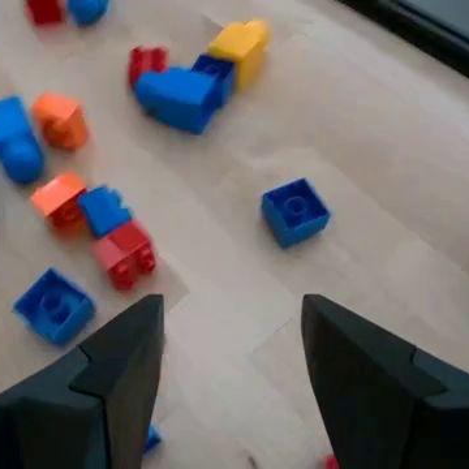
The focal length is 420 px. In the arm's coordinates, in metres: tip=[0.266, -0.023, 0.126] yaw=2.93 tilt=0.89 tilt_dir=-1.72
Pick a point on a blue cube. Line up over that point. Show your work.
Blue cube: pixel (296, 214)
Where the gripper would land: (233, 398)
Gap right in the image: about 0.043 m
Gap up in the image: about 0.103 m
Image right, in the arm's axes = (cos(yaw), sin(yaw)) = (cos(2.93), sin(2.93)) = (-0.978, 0.210)
Image up, in the arm's axes = (-sin(yaw), cos(yaw)) = (-0.210, -0.978)
Move = gap right * image right + gap up * image up = 0.043 * (-0.978, 0.210) + 0.103 * (-0.210, -0.978) = (-0.064, -0.092) m
Goal = tip + move = (0.266, -0.023) + (-0.064, -0.092) = (0.202, -0.115) m
Distance to move = sqrt((-0.064)^2 + (-0.092)^2) = 0.112 m
Lined up before moving (within 0.02 m)? 0.112 >= 0.02, so no
